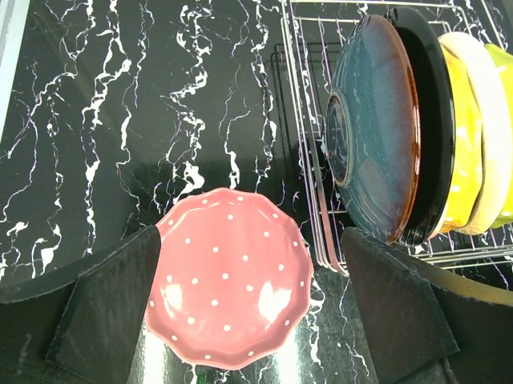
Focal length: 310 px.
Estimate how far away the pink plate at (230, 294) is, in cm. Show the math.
Actual size ≈ 19.3 cm
Edges: (220, 367), (242, 192)
Size in the image = sqrt((242 - 220)^2 + (367 - 192)^2) = 176 px
Distance from the camera = focal length * actual size / size in the image = 310 * 19.3 / 176 = 34.0 cm
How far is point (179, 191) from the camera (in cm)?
39.3
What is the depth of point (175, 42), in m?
0.457
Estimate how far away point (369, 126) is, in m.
0.238
